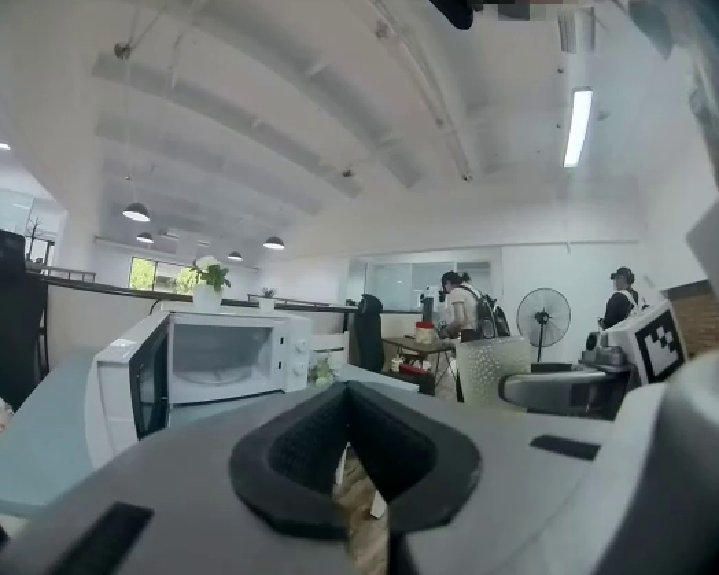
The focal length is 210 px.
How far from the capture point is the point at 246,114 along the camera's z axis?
2256mm

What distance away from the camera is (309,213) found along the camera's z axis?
4.851 metres

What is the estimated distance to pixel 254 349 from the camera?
647 mm

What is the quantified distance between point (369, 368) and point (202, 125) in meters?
4.156

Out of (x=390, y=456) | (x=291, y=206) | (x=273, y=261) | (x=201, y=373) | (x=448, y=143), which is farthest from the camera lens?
(x=273, y=261)

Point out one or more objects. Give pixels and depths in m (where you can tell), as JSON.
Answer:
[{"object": "white microwave", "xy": [224, 358], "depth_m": 0.635}, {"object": "cup", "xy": [494, 368]}]

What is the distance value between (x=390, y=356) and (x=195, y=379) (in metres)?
1.715

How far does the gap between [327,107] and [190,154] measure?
2.766 meters

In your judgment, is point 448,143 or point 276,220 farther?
point 276,220

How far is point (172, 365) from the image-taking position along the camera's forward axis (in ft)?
1.195

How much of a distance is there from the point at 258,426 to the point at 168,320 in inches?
17.66

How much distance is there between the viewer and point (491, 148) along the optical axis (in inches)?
98.58

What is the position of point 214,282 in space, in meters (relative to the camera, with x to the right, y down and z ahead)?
(-0.387, -0.011, 0.480)

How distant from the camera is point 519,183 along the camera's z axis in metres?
2.808

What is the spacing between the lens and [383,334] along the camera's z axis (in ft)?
6.970

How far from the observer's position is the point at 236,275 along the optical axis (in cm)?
562.2

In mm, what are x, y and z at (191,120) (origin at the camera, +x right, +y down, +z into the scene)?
(-2586, -2603, 2035)

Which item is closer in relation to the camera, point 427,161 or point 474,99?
point 474,99
